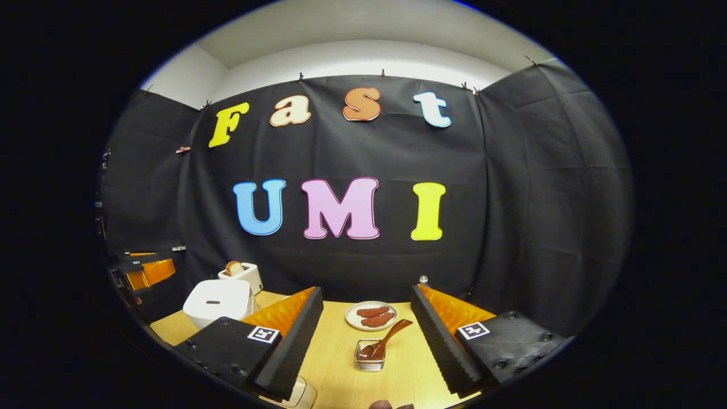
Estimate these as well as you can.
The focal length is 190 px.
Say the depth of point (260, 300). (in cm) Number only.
64.7
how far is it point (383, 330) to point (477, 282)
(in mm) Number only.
641
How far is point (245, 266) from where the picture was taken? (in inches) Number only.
28.0
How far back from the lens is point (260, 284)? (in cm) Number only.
74.3
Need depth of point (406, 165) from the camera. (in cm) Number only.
80.9
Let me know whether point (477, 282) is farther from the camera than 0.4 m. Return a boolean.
True
